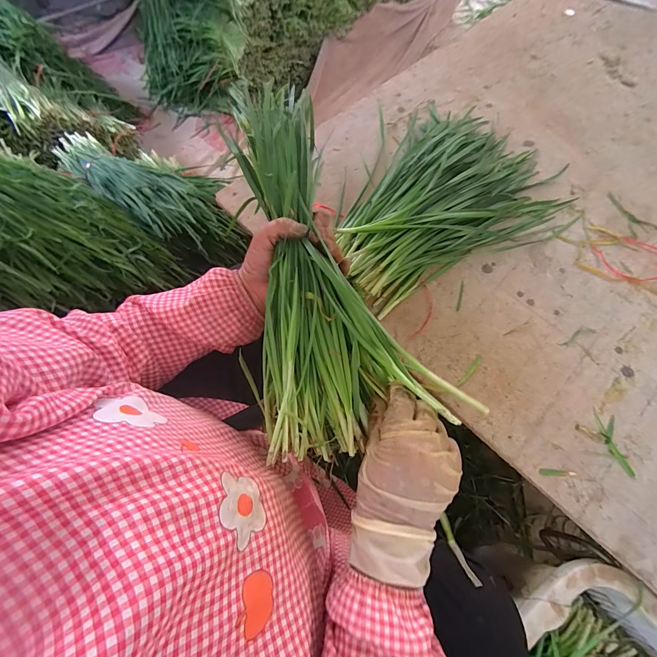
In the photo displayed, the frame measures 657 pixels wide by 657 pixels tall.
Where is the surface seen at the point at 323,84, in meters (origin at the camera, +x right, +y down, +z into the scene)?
(-0.015, -0.901, 1.238)

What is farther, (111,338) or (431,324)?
(431,324)

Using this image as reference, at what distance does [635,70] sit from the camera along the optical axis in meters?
0.735

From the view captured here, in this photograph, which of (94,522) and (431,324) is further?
(431,324)

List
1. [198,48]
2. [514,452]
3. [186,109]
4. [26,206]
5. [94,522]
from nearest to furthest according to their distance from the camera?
[94,522] → [514,452] → [26,206] → [198,48] → [186,109]

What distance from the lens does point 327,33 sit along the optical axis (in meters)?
1.123

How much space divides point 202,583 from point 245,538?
0.041 meters

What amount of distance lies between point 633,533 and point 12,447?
592mm

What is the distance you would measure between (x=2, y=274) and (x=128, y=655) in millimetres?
577

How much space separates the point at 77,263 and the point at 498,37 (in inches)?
39.83

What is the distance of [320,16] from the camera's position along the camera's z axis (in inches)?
41.38

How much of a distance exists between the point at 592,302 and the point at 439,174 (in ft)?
1.007

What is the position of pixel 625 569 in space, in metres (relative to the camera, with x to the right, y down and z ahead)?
(0.350, 0.284, 0.381)

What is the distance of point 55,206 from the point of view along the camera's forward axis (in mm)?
604

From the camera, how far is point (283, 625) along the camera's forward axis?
8.34 inches

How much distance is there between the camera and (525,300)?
1.658ft

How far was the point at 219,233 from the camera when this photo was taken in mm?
793

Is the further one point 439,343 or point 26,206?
point 26,206

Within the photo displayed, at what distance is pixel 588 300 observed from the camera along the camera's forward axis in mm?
509

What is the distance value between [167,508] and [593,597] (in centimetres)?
58.3

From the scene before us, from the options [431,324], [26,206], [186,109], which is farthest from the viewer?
[186,109]

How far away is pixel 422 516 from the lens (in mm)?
252

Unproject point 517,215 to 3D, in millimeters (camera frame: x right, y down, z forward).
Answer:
(325, -193, 568)
